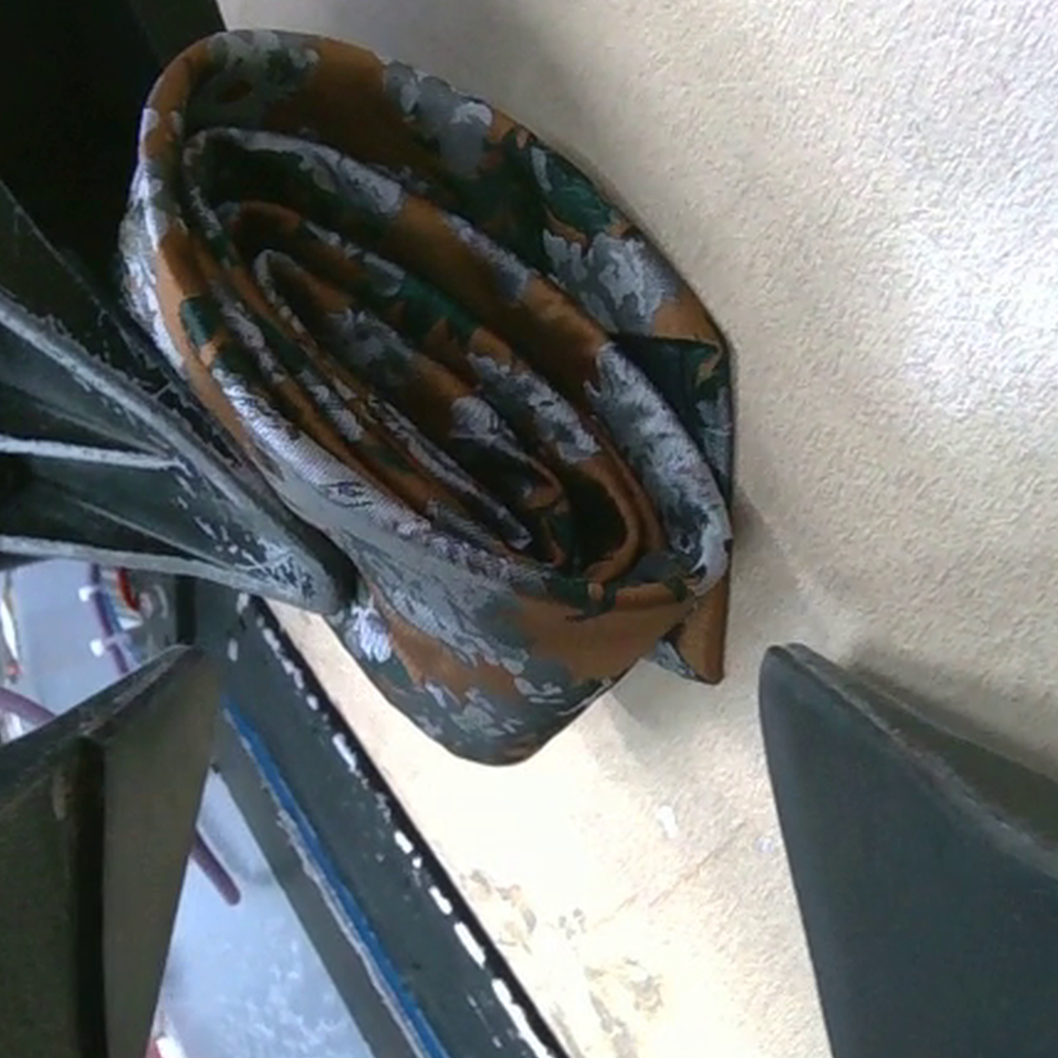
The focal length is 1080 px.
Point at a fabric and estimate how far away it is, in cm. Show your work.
Pixel: (436, 337)
Opposite edges: (242, 33), (640, 659)
Span in pixels = √((640 − 242)² + (659 − 33)²) = 742 px
Physical span ≈ 10.3 cm
Distance = focal length × physical span / span in pixels = 1080 × 10.3 / 742 = 15.0 cm
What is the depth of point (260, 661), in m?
0.37
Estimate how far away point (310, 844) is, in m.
0.37
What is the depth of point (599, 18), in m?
0.16
